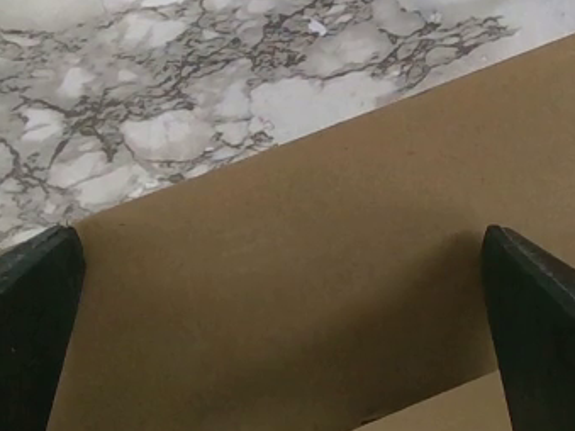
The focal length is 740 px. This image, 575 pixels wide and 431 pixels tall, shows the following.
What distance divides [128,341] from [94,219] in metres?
0.026

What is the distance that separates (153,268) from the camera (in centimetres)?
15.3

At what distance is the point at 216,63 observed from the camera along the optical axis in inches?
13.01

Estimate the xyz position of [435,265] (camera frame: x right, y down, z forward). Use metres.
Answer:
(0.030, 0.010, 0.151)

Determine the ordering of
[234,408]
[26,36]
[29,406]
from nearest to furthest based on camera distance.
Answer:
1. [29,406]
2. [234,408]
3. [26,36]

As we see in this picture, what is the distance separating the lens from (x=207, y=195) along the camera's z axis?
154mm

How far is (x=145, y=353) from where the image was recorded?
15.1 cm

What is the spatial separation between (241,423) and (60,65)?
0.230 metres

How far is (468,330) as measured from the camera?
0.150m

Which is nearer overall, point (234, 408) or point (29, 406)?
point (29, 406)

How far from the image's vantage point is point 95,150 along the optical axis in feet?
1.088

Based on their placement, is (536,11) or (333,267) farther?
(536,11)

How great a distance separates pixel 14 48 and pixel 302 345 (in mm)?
240

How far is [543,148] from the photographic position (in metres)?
0.153

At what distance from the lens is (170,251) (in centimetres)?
15.3

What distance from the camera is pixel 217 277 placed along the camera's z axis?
0.499 ft

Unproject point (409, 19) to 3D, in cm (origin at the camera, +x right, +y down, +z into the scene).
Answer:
(5.6, -9.1, 33.1)

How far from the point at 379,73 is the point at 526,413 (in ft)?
0.759

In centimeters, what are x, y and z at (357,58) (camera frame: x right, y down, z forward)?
(3.2, -7.2, 33.2)

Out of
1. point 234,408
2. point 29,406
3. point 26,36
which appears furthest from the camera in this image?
point 26,36

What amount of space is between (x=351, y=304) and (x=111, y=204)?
0.206 meters

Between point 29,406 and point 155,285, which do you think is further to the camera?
point 155,285

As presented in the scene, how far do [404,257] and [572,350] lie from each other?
5.4 cm
